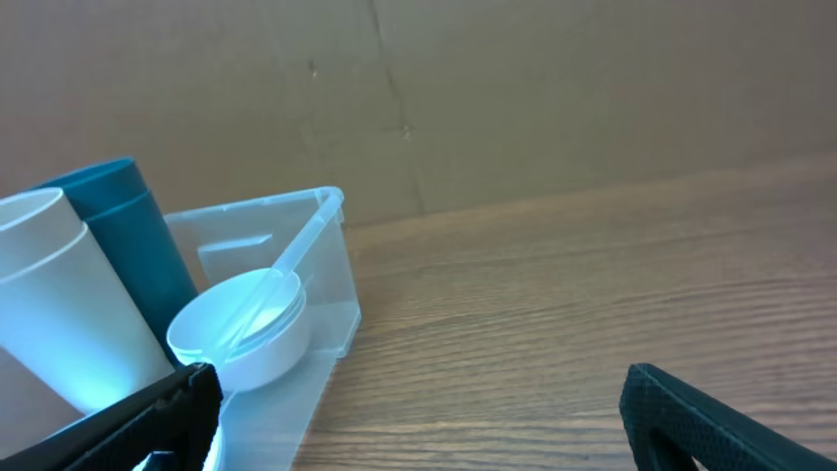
How far back from the lens is the blue cup? Answer in a sentence.
Answer:
The distance between the lens and the blue cup is 361 mm.
lateral offset of the blue cup from the gripper fingers? Answer in a sentence.
Answer:
The left-right offset of the blue cup with respect to the end effector is 267 mm left.
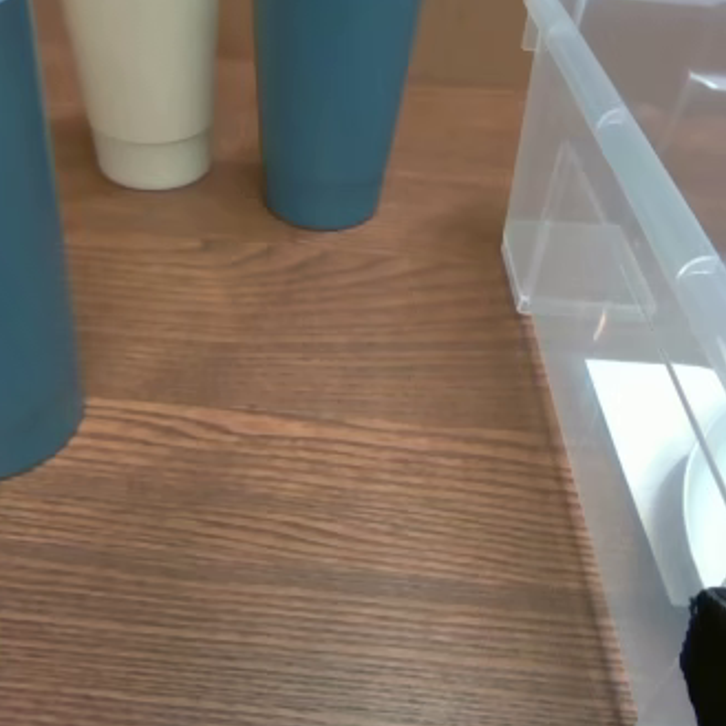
How far back from the lens is the blue cup at (334, 5)? Answer in a sentence.
Answer:
The distance between the lens and the blue cup at (334, 5) is 317 mm.
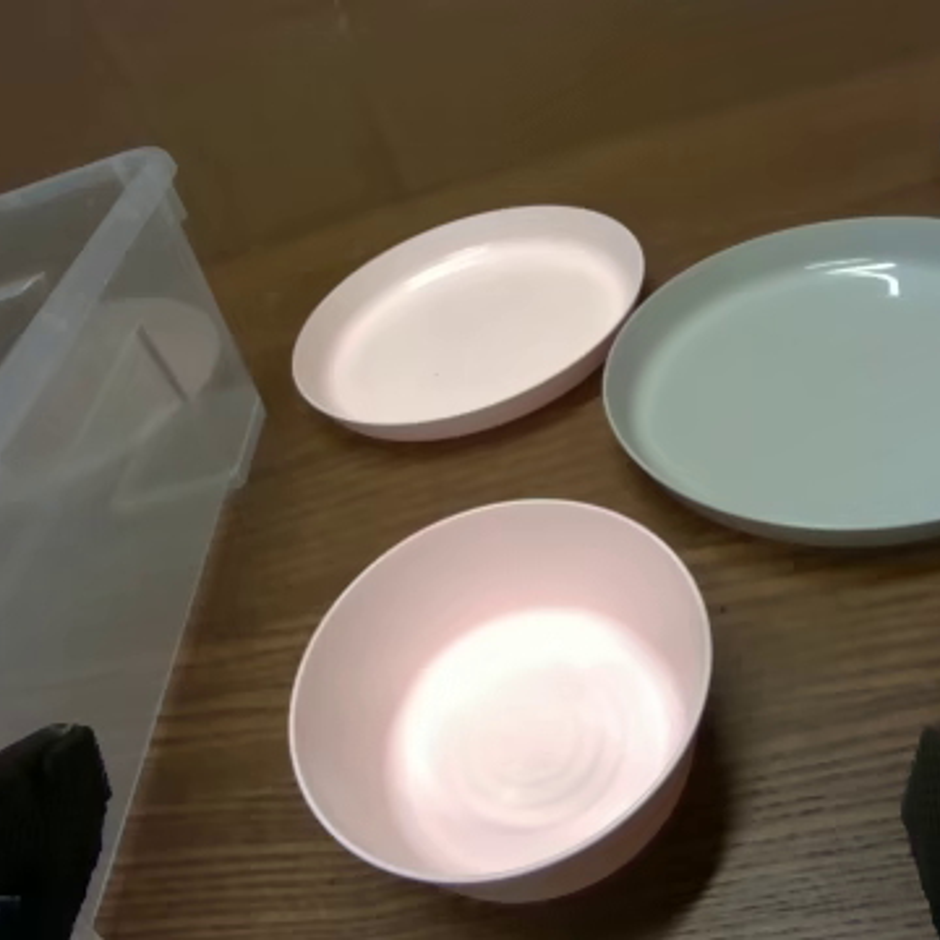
How far back from the lens is the pink bowl at (505, 682)? Answer in a sentence.
Answer:
The distance between the lens and the pink bowl at (505, 682) is 282 mm.
